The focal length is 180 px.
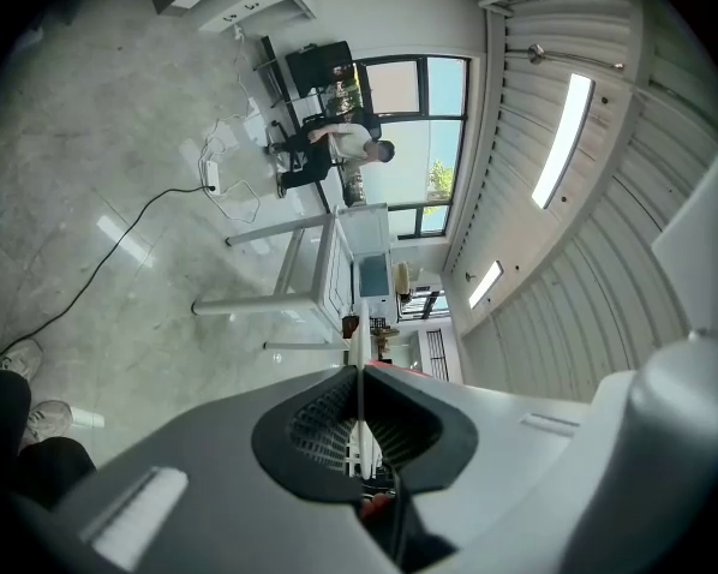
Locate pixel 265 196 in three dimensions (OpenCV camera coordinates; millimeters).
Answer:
(-835, -808, 1415)

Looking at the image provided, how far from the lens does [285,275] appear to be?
2.470 feet

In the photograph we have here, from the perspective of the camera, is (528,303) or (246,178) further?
(528,303)

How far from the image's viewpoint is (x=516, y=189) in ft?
5.702

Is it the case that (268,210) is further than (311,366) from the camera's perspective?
No

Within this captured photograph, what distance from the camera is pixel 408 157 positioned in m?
2.631

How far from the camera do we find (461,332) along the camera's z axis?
3.879m

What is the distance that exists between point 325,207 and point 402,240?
2085 millimetres

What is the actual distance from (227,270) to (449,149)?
3572 millimetres

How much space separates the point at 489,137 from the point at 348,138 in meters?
2.216

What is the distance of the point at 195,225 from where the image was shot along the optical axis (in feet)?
2.495

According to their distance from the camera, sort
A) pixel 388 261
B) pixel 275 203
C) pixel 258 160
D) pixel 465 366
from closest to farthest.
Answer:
pixel 388 261 → pixel 258 160 → pixel 275 203 → pixel 465 366

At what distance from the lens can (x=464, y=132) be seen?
214.5 centimetres

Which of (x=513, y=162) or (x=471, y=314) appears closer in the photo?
(x=513, y=162)

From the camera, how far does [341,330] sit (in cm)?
79.0

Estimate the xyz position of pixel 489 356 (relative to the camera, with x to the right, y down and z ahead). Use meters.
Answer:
(2.404, 1.298, 2.825)

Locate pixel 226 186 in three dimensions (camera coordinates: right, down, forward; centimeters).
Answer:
(-89.5, -66.9, 96.3)

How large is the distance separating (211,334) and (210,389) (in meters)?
0.308

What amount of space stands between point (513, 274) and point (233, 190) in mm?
3338

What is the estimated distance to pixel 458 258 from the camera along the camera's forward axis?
426.0cm

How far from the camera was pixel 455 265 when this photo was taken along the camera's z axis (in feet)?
14.670

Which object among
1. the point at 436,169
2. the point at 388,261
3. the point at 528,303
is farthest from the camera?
the point at 436,169

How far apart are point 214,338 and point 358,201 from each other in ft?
10.676
